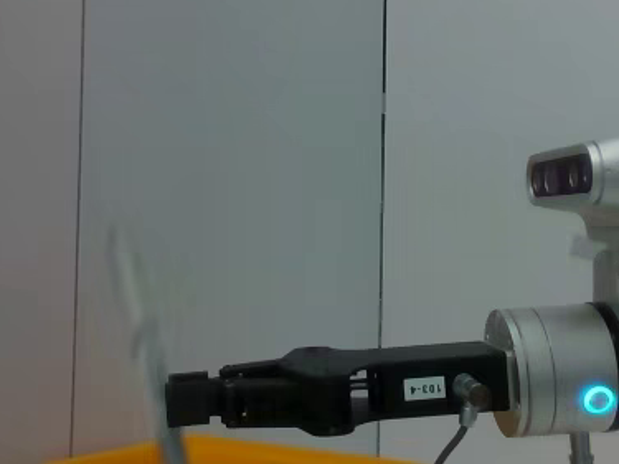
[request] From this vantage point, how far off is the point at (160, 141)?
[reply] 70.3 centimetres
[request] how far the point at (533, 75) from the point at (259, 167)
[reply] 27.6 centimetres
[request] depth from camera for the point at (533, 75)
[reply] 91.0 centimetres
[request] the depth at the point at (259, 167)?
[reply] 81.0 centimetres
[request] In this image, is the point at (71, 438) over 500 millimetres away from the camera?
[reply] yes
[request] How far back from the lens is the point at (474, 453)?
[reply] 92.1 centimetres
